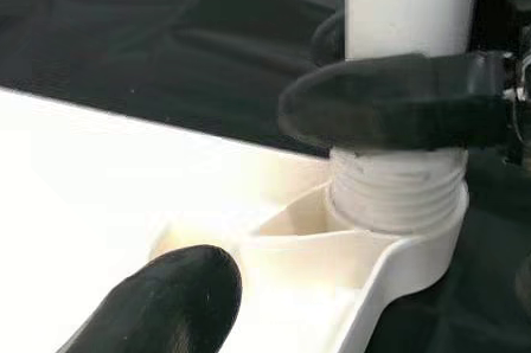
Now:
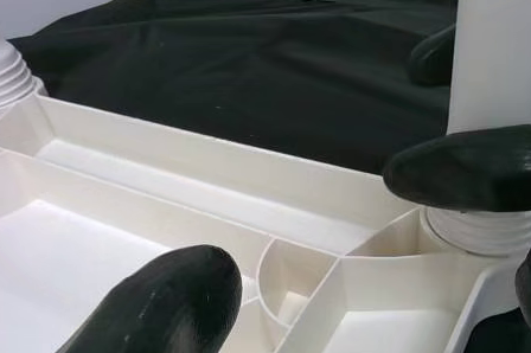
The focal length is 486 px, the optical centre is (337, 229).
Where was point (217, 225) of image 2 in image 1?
[121, 214]
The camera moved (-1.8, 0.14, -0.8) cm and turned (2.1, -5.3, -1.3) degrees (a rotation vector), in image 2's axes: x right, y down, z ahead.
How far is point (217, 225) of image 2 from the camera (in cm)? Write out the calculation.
In image 1: (121, 214)
Lens distortion: small
With the camera's turn undone = (121, 214) rotated by (-2.1, 5.3, 1.3) degrees = (173, 228)
Parallax in x = 173 - 217 = -44 px
Pixels from centre = 173 - 337 = -164 px
Depth = (focal length * move right - pixels from centre * move ahead) / parallax = (486 * (-1.8) - (-164) * (-0.8)) / (-44) = (-874.8 - 131.2) / (-44) = -1006 / (-44) = 22.9 cm
